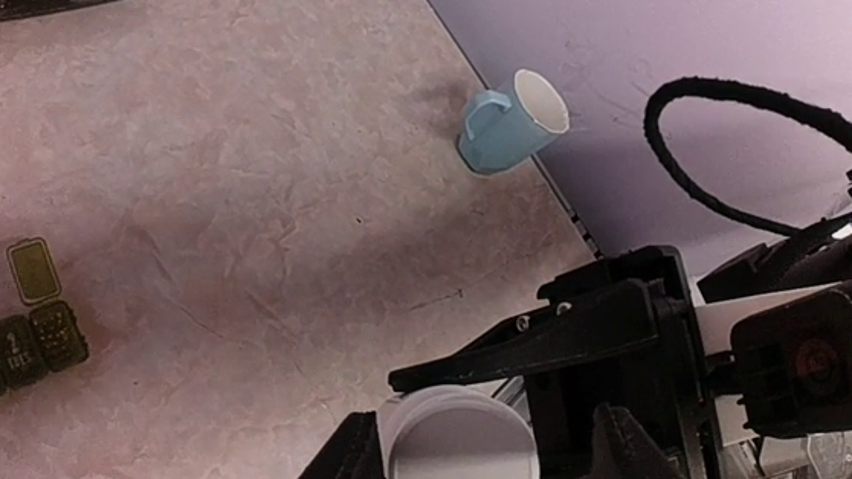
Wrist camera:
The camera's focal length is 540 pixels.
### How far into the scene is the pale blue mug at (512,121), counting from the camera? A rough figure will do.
The depth is 55 cm.

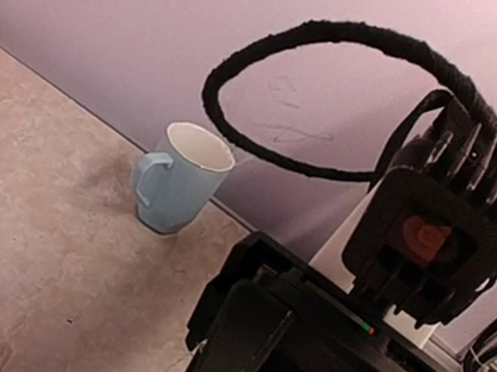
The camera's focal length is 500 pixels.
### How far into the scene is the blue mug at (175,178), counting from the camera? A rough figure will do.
The depth is 51 cm.

